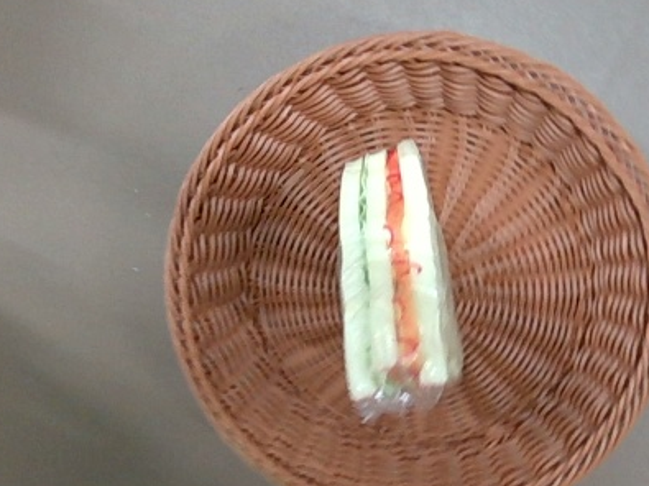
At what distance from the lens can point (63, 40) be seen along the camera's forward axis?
0.429 m

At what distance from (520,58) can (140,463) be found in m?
0.377

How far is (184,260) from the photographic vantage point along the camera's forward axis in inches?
14.89

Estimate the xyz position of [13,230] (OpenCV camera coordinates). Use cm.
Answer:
(-20.7, -0.7, 45.8)

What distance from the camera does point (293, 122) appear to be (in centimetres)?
37.3

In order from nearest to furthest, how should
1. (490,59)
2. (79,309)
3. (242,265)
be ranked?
1. (490,59)
2. (242,265)
3. (79,309)

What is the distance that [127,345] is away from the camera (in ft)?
1.500

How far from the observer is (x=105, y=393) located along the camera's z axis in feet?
1.531

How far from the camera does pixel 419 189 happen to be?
33.7 cm

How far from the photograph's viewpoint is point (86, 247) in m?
0.450

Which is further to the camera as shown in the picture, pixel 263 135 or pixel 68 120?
pixel 68 120

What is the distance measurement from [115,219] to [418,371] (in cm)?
24.8

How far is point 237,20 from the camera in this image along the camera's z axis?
0.407m

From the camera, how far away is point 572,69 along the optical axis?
1.227 ft

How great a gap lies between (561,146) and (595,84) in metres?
0.053

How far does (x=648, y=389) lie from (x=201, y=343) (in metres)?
0.265

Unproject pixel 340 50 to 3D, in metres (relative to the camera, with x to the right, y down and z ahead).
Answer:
(0.010, -0.099, 0.342)

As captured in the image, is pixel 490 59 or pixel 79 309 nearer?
pixel 490 59

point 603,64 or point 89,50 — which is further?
point 89,50

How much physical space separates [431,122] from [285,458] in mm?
227

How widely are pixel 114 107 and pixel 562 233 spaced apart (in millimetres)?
292

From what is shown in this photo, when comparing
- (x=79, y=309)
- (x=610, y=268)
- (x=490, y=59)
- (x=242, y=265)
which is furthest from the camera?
(x=79, y=309)

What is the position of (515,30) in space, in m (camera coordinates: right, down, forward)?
(0.113, -0.125, 0.377)
